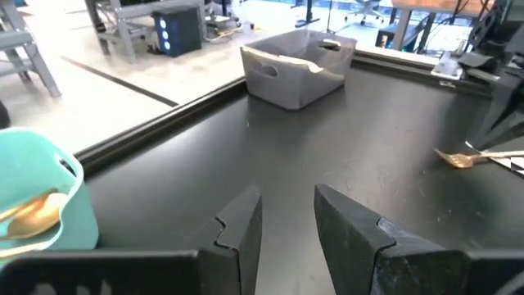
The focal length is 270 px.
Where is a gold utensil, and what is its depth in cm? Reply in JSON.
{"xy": [31, 221], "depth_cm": 25.0}
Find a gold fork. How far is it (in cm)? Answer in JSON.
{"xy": [461, 161], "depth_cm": 33.9}
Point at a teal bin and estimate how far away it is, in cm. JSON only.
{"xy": [33, 172], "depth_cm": 27.7}
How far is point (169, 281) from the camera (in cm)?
3.6
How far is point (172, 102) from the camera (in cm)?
226.0
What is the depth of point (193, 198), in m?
0.295
